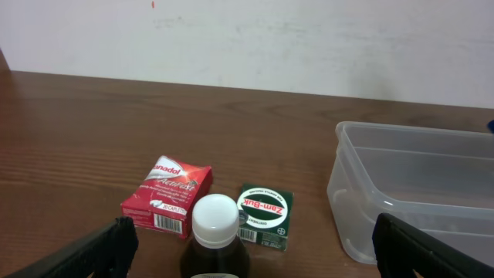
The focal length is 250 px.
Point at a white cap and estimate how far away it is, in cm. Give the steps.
Position in the image: (214, 213)
Edges: (215, 194), (215, 248)
Span in the image = 248 - 194 = 54 px
Real span ≈ 3.4 cm
Distance = focal length × real span / span in the image = 250 × 3.4 / 54 = 15.7 cm
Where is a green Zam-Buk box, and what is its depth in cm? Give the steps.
Position in the image: (265, 203)
Edges: (258, 243), (269, 189)
Span in the image = √((269 - 258)² + (243 - 189)²) = 55 px
Real span ≈ 6.2 cm
Distance = focal length × real span / span in the image = 250 × 6.2 / 55 = 28.2 cm
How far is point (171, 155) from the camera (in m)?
0.38
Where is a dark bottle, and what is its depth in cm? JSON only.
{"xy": [214, 257], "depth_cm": 16.4}
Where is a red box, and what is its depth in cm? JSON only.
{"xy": [158, 207], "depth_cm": 25.4}
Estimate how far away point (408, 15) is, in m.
0.51
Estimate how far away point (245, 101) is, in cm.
55.5
